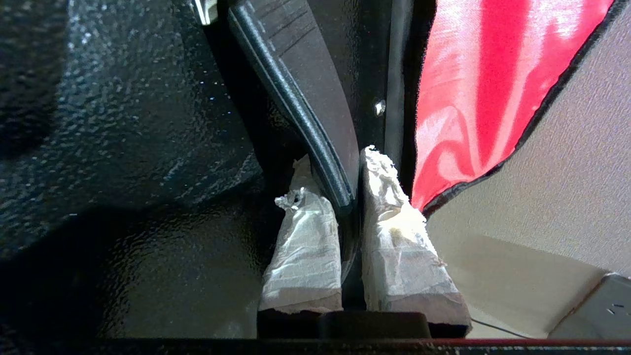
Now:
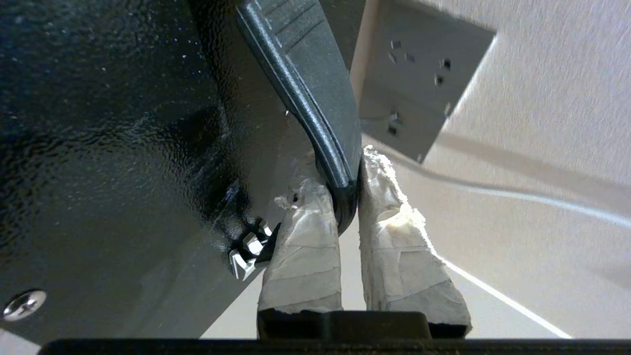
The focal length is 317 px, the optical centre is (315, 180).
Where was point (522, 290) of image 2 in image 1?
out of view
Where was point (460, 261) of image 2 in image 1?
out of view
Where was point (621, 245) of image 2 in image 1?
out of view
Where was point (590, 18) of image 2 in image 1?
out of view
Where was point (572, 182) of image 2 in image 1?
out of view
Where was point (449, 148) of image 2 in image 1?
out of view
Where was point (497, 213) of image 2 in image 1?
out of view
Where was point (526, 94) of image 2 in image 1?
out of view
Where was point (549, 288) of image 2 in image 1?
out of view
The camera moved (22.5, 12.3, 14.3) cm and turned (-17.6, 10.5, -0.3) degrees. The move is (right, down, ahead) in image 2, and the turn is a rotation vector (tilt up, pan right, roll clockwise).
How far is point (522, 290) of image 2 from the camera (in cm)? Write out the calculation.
Same point in image 1: out of view, so can't triangulate
Estimated depth: about 46.2 cm
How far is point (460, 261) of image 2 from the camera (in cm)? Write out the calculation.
Same point in image 1: out of view, so can't triangulate
Estimated depth: about 49.5 cm
